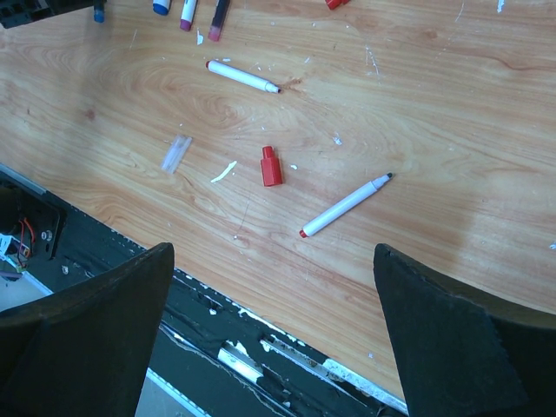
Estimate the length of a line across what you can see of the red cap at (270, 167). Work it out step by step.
True size ≈ 3.5 cm
Edges: (268, 146), (273, 185)
Apparent size = √((273 - 268)² + (185 - 146)²) = 39 px
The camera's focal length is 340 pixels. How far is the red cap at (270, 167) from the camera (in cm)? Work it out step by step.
Depth = focal length × true size / apparent size = 340 × 3.5 / 39 = 30.5 cm
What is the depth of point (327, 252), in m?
0.278
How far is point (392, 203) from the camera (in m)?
0.256
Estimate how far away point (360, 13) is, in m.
0.264
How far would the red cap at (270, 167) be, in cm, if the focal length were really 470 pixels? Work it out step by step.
Depth = focal length × true size / apparent size = 470 × 3.5 / 39 = 42.2 cm
